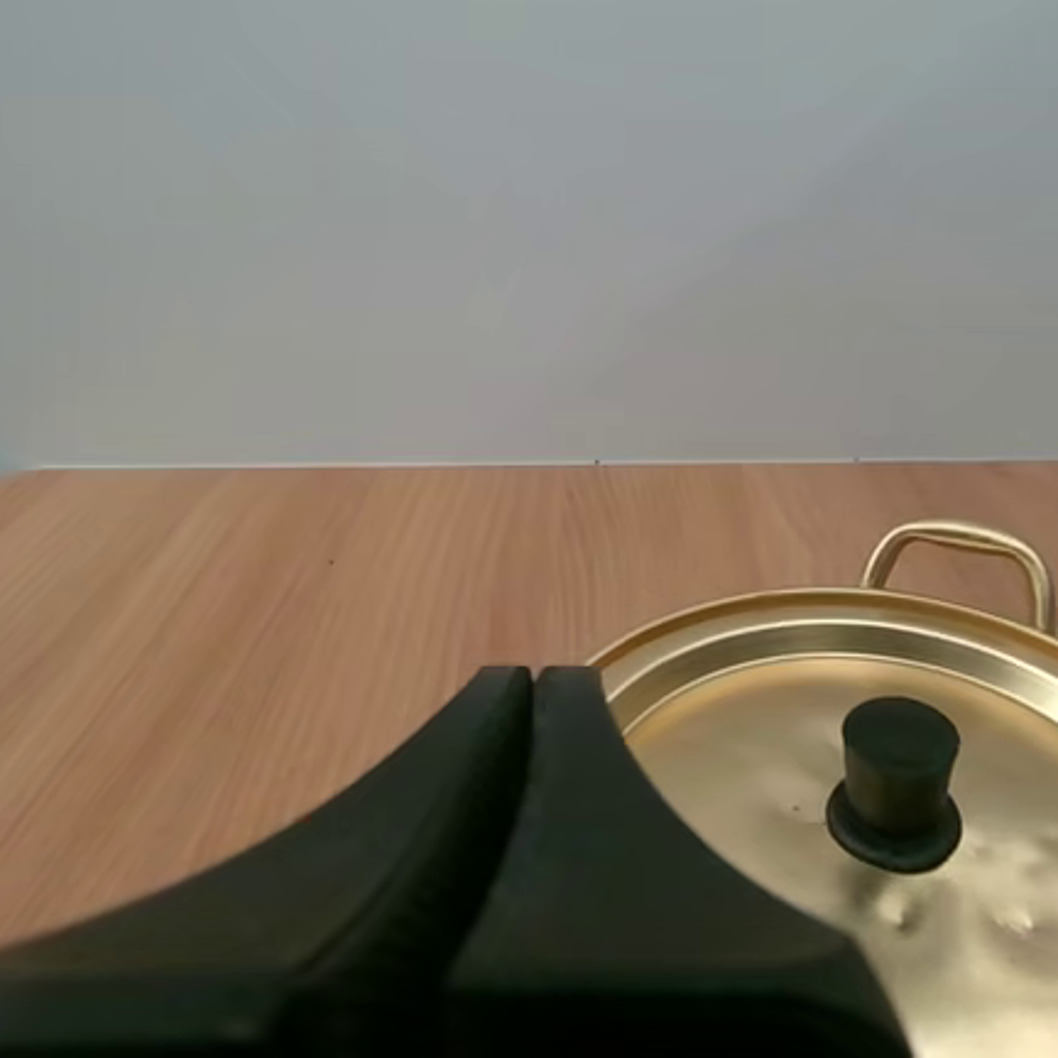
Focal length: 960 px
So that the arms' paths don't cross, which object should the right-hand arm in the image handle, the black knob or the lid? The lid
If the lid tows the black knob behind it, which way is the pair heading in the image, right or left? Right
